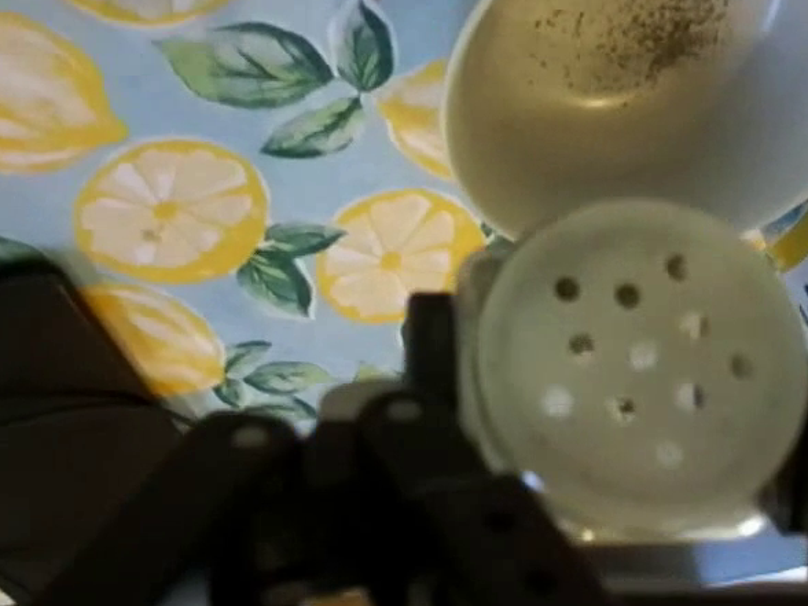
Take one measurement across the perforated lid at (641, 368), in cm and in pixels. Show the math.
Actual size ≈ 4.6 cm
Endpoints: (624, 538), (659, 203)
Apparent size = sqrt((659 - 624)^2 + (538 - 203)^2) = 337 px
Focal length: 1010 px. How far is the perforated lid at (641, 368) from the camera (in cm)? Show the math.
Distance from the camera = focal length * actual size / apparent size = 1010 * 4.6 / 337 = 13.8 cm
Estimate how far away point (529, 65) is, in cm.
35.6
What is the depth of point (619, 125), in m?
0.373
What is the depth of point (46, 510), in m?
0.526
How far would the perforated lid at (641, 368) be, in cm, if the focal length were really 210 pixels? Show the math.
Distance from the camera = focal length * actual size / apparent size = 210 * 4.6 / 337 = 2.9 cm
